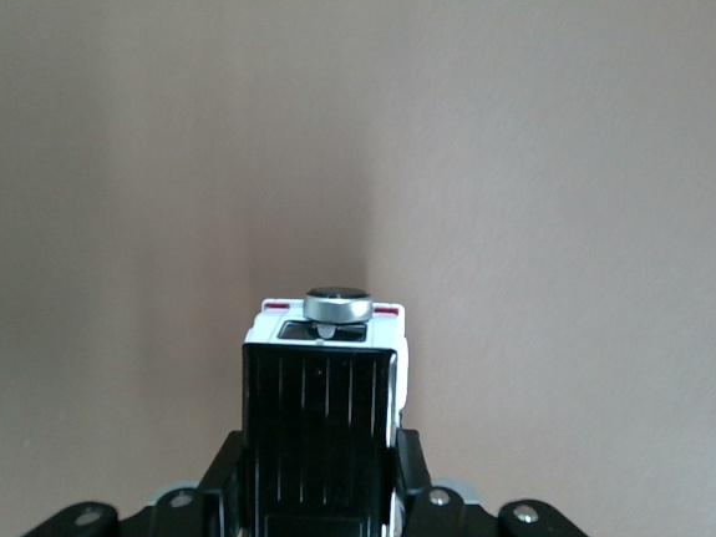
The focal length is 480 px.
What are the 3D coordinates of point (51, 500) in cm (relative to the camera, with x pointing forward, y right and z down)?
(23.6, -15.3, 11.6)

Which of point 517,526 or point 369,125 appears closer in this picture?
point 517,526

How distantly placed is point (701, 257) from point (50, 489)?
329mm

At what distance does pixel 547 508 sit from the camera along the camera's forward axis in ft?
0.353

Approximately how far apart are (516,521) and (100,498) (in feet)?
0.711

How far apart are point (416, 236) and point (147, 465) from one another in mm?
171

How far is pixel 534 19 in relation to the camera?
0.702ft

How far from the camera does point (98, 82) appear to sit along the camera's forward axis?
0.224m

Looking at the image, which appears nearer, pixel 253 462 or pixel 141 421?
pixel 253 462

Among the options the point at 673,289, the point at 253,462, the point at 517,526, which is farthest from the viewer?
the point at 673,289

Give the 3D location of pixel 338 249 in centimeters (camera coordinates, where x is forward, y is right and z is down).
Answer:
(22.3, -0.9, -0.9)

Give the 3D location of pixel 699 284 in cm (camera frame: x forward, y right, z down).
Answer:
(21.7, 15.3, 0.7)

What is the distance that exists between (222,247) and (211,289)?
2.1 centimetres

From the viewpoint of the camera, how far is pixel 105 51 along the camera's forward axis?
0.732ft

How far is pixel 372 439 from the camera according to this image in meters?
0.129

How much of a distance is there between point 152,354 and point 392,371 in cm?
14.9

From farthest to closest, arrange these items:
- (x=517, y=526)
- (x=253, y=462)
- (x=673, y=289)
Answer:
(x=673, y=289), (x=253, y=462), (x=517, y=526)

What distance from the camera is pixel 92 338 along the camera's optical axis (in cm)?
23.1

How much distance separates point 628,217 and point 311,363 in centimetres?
16.7

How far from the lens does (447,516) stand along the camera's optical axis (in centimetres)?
10.8

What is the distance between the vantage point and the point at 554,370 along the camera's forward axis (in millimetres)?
222

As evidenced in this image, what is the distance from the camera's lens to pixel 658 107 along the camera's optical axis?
21.3cm

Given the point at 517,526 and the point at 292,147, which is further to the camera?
the point at 292,147
